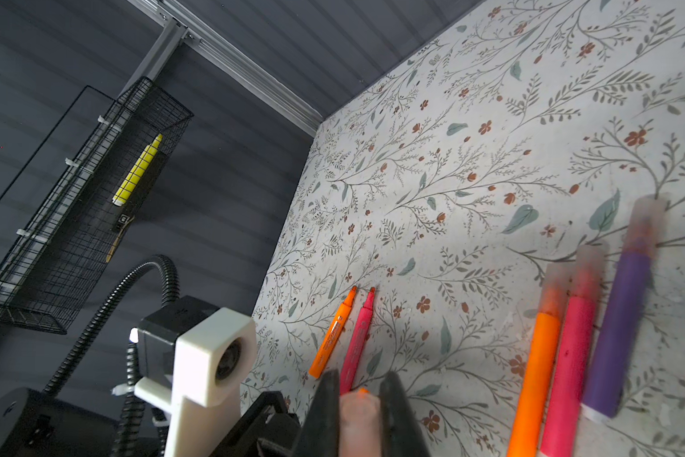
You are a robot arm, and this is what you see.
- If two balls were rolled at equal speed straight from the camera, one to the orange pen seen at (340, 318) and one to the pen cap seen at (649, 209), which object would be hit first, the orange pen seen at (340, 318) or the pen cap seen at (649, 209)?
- the pen cap
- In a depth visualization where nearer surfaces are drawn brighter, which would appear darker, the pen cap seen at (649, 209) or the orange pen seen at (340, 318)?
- the orange pen
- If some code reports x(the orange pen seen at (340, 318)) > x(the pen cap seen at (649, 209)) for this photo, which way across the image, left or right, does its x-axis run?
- left
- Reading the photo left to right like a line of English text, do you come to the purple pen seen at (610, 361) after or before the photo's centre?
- after
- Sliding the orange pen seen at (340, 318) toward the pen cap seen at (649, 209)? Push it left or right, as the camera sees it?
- right
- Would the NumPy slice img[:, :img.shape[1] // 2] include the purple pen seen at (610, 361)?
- no
